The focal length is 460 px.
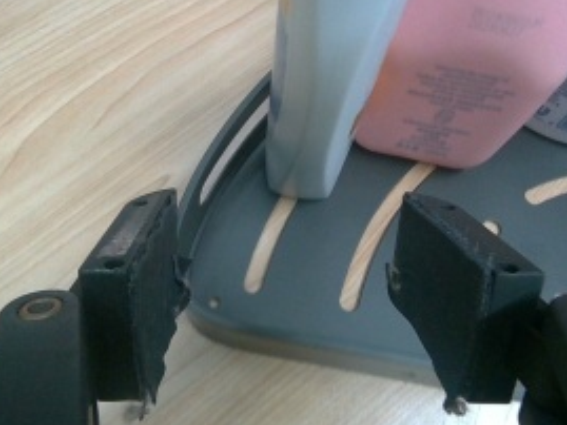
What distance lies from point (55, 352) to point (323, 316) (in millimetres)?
142

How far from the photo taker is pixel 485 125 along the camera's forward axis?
0.183m

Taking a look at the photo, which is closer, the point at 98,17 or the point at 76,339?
the point at 76,339

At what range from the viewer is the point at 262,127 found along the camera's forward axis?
218 millimetres

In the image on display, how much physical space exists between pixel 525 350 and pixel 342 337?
112 millimetres

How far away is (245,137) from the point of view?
8.39 inches

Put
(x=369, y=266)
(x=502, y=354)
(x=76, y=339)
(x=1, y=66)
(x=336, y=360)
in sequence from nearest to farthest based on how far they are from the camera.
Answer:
(x=76, y=339)
(x=502, y=354)
(x=336, y=360)
(x=369, y=266)
(x=1, y=66)

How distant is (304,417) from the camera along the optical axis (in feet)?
0.568

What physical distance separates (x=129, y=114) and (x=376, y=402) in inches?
6.79

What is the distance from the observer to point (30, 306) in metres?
0.067

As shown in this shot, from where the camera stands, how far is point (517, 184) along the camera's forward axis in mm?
225

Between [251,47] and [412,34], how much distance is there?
11.4cm

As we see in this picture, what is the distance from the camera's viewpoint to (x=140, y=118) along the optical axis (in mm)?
223

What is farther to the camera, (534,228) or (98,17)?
(98,17)

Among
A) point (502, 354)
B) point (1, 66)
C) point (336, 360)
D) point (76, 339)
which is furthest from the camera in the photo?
point (1, 66)

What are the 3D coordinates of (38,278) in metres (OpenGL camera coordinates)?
(-0.104, -0.028, -0.185)

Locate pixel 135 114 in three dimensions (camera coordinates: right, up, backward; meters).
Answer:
(-0.074, 0.049, -0.224)

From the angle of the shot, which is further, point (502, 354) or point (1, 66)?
point (1, 66)

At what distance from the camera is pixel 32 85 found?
0.743ft

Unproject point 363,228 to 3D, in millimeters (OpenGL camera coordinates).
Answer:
(35, -7, -209)

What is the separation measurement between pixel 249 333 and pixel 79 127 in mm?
132

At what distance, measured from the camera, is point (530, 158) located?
232mm

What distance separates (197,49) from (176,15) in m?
0.029
